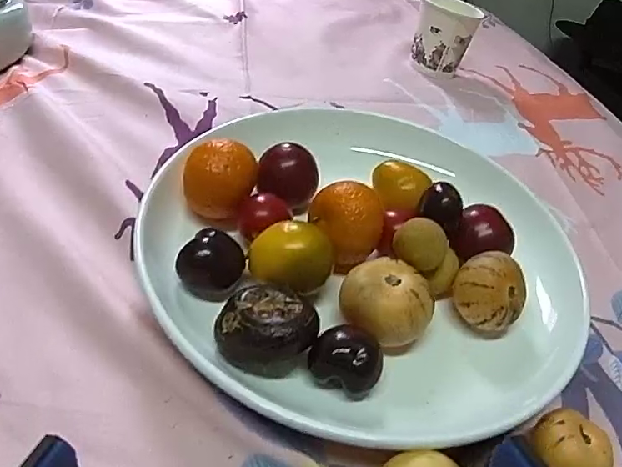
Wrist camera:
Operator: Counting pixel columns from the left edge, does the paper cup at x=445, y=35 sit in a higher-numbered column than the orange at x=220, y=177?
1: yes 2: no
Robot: 1
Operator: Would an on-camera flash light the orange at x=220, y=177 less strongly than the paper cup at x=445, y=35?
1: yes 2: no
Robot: 2
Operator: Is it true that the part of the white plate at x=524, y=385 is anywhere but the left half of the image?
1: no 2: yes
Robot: 2
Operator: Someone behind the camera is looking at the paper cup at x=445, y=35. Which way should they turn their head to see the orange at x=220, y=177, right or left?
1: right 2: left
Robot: 2
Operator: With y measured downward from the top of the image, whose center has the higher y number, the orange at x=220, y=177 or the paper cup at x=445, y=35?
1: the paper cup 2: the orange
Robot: 2
